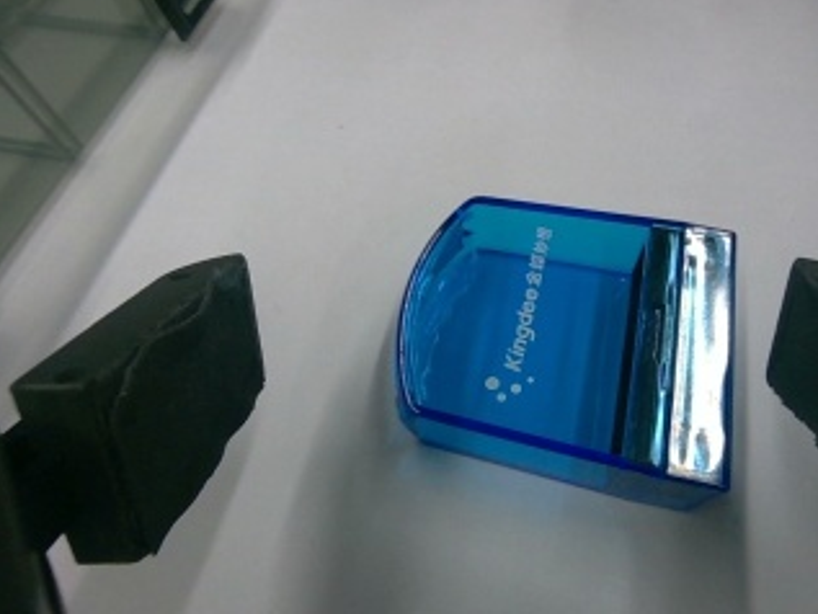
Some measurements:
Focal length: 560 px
Not the length, the width: how wide is the small translucent blue box at 563,372? Answer in centimeters. Tell me briefly.
Answer: Something like 6.0 centimeters.
What's the distance from my viewpoint to the small translucent blue box at 563,372? Answer in centimeters. Tell me briefly.
Answer: Depth: 11.3 centimeters.
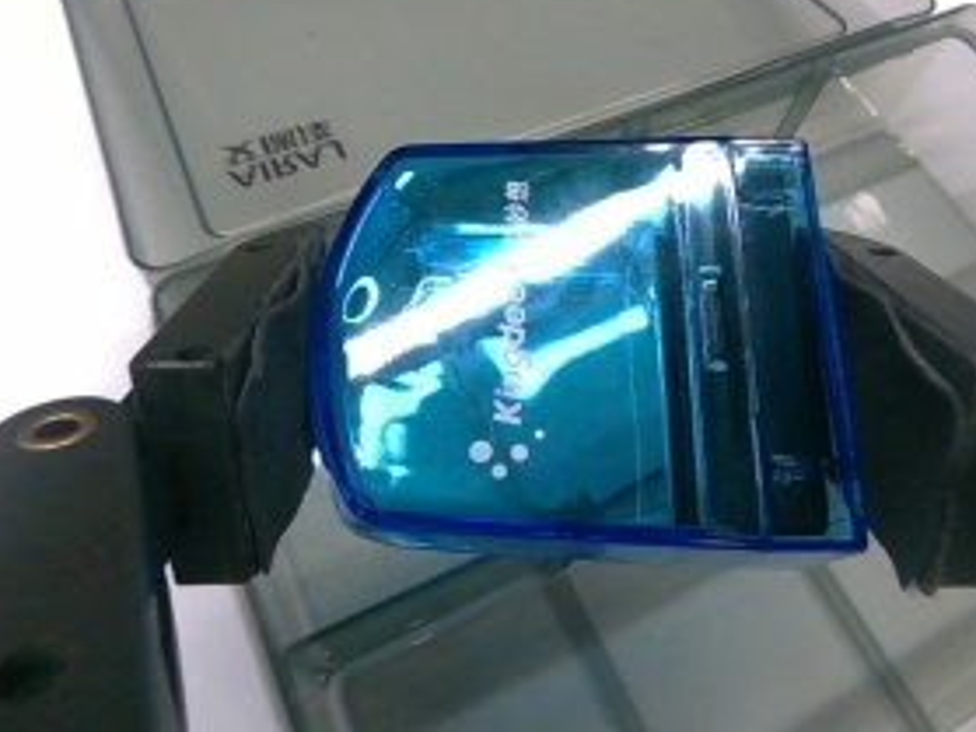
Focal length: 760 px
Not the length, the width: how wide is the small translucent blue case at 582,394? Answer in centimeters. Tell me briefly.
Answer: Something like 6.1 centimeters.
What's the distance from my viewpoint to the lid at 309,40? Answer in centimeters. Tell me briefly.
Answer: Depth: 21.4 centimeters.
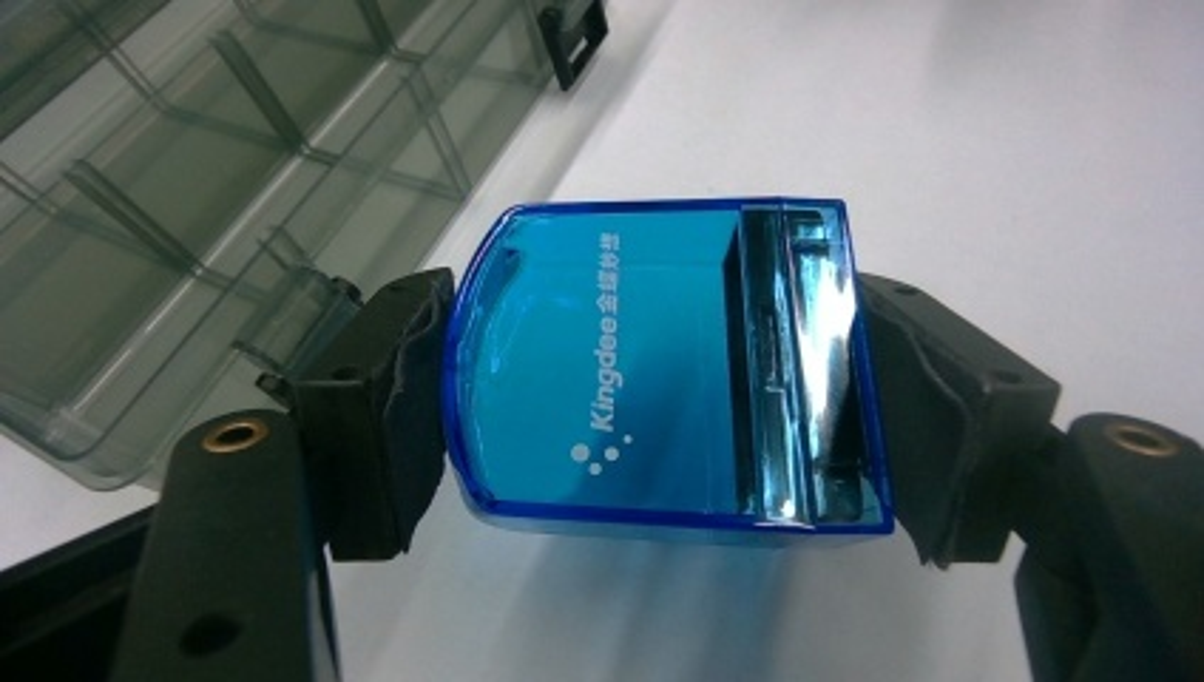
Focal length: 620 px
What's the distance from my viewpoint to the small translucent blue case at 663,404? Answer in centimeters. Tell me briefly.
Answer: Depth: 8.7 centimeters.
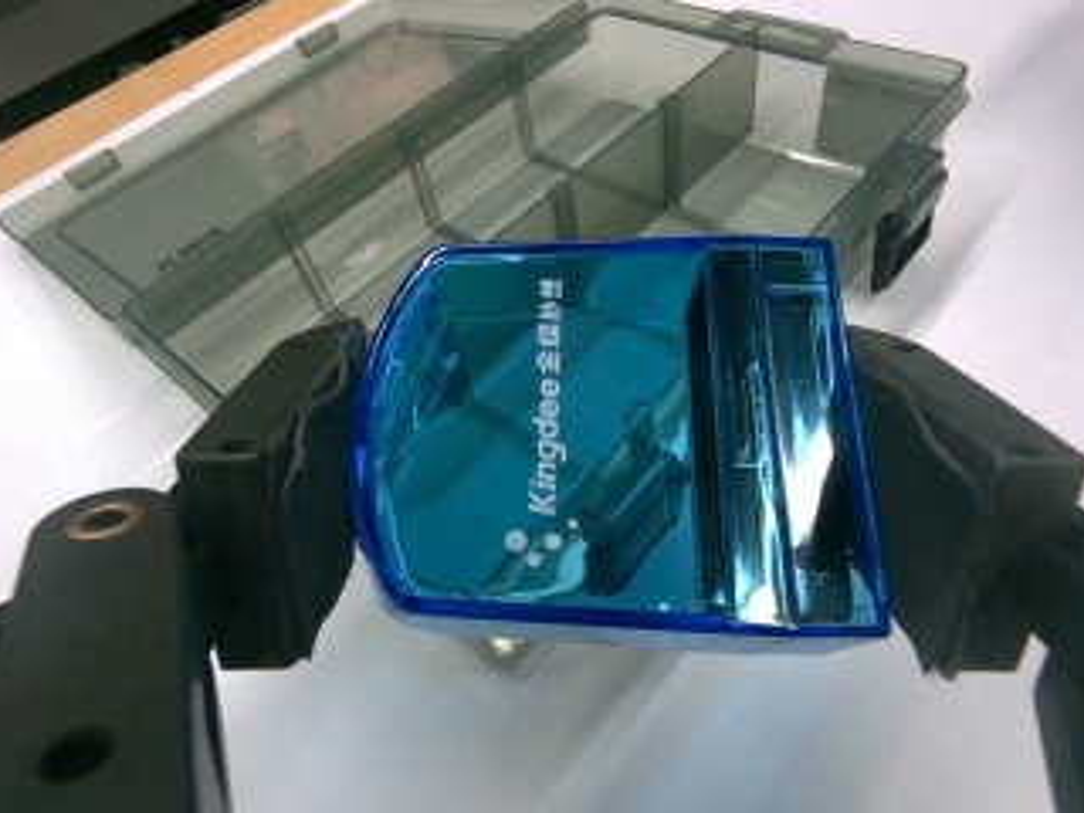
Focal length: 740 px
What's the distance from my viewpoint to the small translucent blue case at 614,482? Answer in centimeters. Tell me briefly.
Answer: Depth: 8.7 centimeters.
